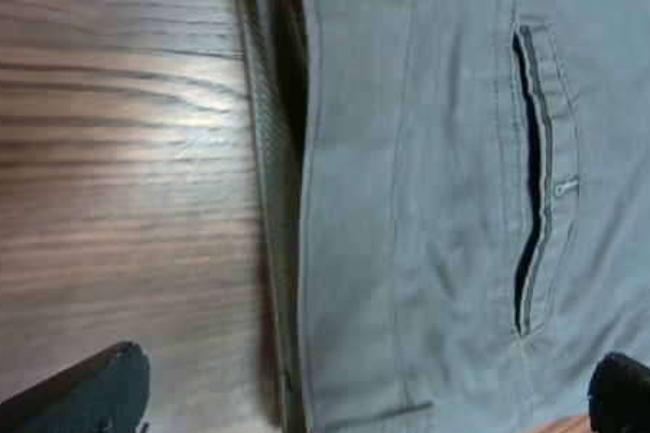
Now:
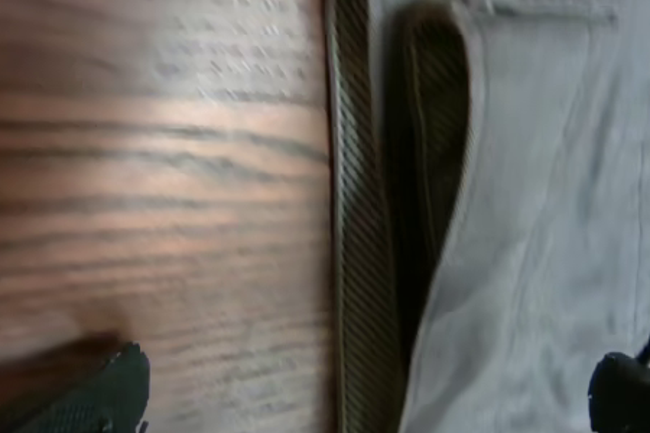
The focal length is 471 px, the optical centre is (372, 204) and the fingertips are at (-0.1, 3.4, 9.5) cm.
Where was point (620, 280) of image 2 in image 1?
[488, 189]
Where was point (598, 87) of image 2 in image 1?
[444, 35]
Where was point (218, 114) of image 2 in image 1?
[164, 64]
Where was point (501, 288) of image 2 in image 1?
[375, 186]
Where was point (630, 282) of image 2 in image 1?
[497, 190]
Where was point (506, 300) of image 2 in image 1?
[383, 197]
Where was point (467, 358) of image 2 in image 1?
[352, 243]
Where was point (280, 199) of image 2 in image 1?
[216, 125]
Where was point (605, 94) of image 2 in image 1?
[452, 41]
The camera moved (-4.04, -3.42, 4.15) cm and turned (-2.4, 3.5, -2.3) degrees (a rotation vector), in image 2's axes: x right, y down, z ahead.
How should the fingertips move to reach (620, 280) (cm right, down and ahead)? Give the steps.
Same point in image 1: (488, 189)
Lens distortion: small
Corrected for the turn = (488, 189) rotated by (2.4, -3.5, 2.3) degrees = (459, 174)
Disparity in x = 459 − 620 = -161 px
Pixels from centre = 459 − 372 = 87 px
Depth = (focal length × move right − pixels from centre × move ahead) / disparity = (471 × (-4.04) − 87 × 4.15) / (-161) = (-1902.84 − 361.05) / (-161) = -2263.89 / (-161) = 14.1 cm
Right of the camera = (x − centre x) × depth / focal length = (620 − 372) × 14.1 / 471 = 7.4 cm
Down from the camera = (y − centre y) × depth / focal length = (280 − 204) × 14.1 / 471 = 2.3 cm
Offset = (right, down, depth) − fingertips = (7.4, 2.3, 14.1) − (-0.1, 3.4, 9.5) = (7.5, -1.1, 4.6) cm
Would the fingertips close on that exact spot? no
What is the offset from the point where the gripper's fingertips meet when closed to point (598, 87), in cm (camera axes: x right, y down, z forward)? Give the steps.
Same point in image 1: (444, 35)
Lens distortion: small
Corrected for the turn = (444, 35) rotated by (2.4, -3.5, 2.3) degrees = (423, 16)
Disparity in x = 423 − 598 = -175 px
Pixels from centre = 423 − 372 = 51 px
Depth = (focal length × move right − pixels from centre × move ahead) / disparity = (471 × (-4.04) − 51 × 4.15) / (-175) = (-1902.84 − 211.65) / (-175) = -2114.49 / (-175) = 12.1 cm
Right of the camera = (x − centre x) × depth / focal length = (598 − 372) × 12.1 / 471 = 5.8 cm
Down from the camera = (y − centre y) × depth / focal length = (87 − 204) × 12.1 / 471 = -3.0 cm
Offset = (right, down, depth) − fingertips = (5.8, -3.0, 12.1) − (-0.1, 3.4, 9.5) = (5.9, -6.4, 2.6) cm
Would the fingertips close on that exact spot? no
